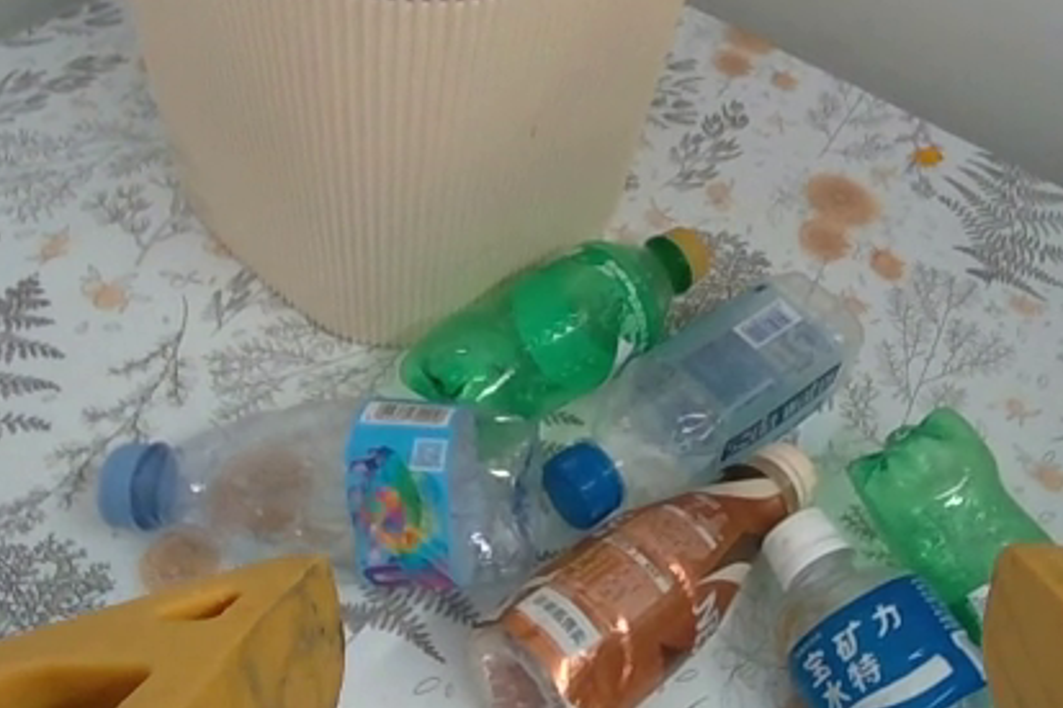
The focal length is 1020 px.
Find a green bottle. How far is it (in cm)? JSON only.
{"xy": [546, 333], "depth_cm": 43.6}
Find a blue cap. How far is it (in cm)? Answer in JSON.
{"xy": [582, 480], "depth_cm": 40.5}
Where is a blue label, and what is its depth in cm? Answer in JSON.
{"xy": [886, 662], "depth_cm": 34.7}
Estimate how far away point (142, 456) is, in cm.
37.8
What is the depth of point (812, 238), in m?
0.590
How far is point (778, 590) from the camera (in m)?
0.420
